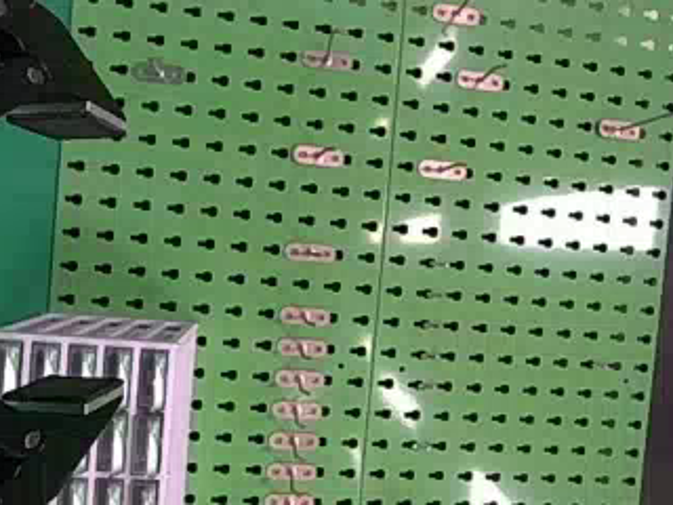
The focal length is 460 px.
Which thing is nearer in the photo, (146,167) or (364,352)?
(146,167)

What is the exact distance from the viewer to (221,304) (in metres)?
0.69

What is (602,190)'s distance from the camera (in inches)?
31.05

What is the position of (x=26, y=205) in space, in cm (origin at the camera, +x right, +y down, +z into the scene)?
(-40.1, -6.1, 57.0)

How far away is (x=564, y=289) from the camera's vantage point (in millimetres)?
761

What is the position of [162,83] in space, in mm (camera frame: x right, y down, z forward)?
(-259, -252, 667)

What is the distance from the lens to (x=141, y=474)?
530mm

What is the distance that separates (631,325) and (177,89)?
0.83 metres

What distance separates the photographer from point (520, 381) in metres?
0.76

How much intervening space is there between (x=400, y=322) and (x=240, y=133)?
38.4cm

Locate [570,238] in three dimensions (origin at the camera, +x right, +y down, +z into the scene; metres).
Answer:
(0.387, -0.023, 0.759)

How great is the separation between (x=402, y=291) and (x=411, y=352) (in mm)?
103

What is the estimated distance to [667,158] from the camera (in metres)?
0.78

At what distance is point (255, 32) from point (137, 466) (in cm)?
61.8

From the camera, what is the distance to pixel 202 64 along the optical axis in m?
0.67

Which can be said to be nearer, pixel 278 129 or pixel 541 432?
pixel 278 129

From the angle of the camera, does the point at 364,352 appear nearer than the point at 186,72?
No

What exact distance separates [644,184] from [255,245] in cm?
65.6

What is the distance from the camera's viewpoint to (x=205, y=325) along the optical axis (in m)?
0.68

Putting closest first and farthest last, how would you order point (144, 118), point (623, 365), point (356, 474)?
1. point (144, 118)
2. point (356, 474)
3. point (623, 365)

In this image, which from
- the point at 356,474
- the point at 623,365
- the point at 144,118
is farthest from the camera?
the point at 623,365

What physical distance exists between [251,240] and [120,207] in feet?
0.65

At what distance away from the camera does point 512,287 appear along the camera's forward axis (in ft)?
2.46
